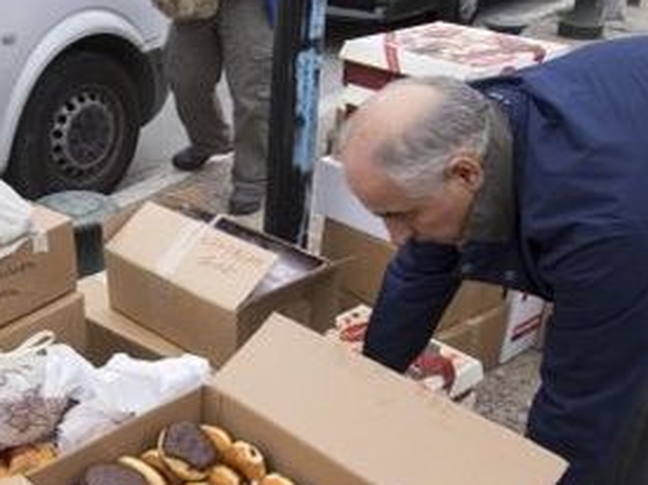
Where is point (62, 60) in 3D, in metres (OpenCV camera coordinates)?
(-1.08, -0.75, 3.49)

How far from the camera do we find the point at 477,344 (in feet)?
9.83

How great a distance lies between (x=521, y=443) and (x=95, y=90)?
8.84ft

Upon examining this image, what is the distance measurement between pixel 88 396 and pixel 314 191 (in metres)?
1.55

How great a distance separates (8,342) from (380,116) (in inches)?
41.9

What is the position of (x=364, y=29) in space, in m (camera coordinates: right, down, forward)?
(0.30, -1.78, 7.54)

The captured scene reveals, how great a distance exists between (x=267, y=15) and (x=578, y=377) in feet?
8.32

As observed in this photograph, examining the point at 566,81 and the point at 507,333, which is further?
the point at 507,333

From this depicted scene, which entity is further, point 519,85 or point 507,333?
point 507,333

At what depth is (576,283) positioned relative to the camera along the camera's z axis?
150 centimetres

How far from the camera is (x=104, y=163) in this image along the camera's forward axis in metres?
3.88

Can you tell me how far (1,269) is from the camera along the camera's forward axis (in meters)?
1.94

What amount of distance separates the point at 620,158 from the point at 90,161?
9.08 ft

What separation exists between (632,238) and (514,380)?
5.76 feet

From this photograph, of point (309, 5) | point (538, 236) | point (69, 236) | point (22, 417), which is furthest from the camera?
point (309, 5)

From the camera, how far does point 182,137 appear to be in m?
5.05

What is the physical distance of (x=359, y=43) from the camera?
3.14m

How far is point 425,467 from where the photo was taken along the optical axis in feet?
5.23

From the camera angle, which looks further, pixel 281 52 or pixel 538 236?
pixel 281 52

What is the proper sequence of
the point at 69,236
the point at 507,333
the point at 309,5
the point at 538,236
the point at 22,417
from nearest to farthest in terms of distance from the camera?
1. the point at 538,236
2. the point at 22,417
3. the point at 69,236
4. the point at 309,5
5. the point at 507,333

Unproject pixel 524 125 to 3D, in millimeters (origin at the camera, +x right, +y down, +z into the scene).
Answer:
(328, -196, 1564)

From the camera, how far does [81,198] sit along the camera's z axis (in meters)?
3.15

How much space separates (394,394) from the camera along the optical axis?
169cm
